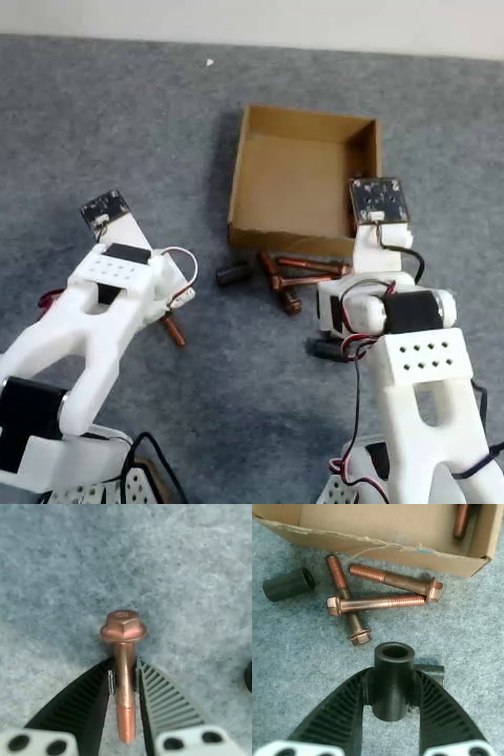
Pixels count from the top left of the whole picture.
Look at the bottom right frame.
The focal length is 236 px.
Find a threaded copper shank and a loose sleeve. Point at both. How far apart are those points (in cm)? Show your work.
Threaded copper shank: at (460, 519), depth ≈ 18.6 cm
Loose sleeve: at (287, 584), depth ≈ 18.5 cm
Gap in the image plane ≈ 14.4 cm
Depth gap = 18.6 - 18.5 = 0.1 cm
Total distance = sqrt(gap in the image plane^2 + depth gap^2) = sqrt(14.4^2 + 0.1^2) = 14.4 cm
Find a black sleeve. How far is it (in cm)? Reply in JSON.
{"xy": [391, 693], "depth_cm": 11.0}
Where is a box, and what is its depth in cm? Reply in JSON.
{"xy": [388, 551], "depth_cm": 16.1}
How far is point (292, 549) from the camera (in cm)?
19.9
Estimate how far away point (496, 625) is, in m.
0.19
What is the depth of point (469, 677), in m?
0.20
